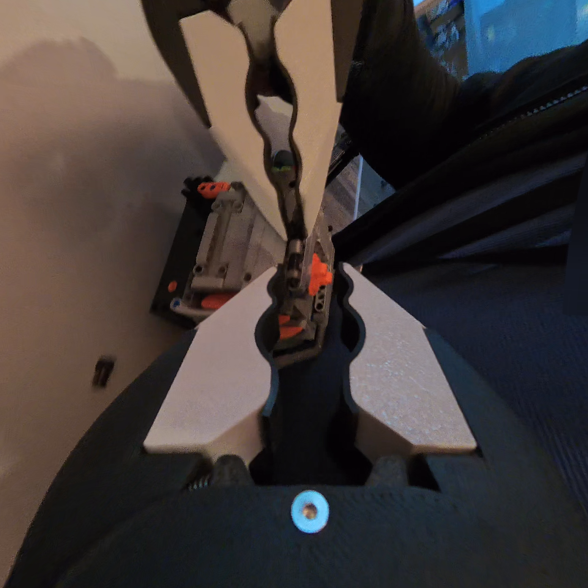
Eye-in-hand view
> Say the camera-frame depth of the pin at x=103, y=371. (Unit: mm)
200 mm
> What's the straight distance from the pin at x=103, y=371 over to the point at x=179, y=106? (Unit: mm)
229 mm
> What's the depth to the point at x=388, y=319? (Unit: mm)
96 mm
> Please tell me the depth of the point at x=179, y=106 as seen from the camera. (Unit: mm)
279 mm
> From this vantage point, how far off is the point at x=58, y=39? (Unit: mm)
218 mm
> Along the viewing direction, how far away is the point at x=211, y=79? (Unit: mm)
140 mm
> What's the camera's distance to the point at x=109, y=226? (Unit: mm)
222 mm
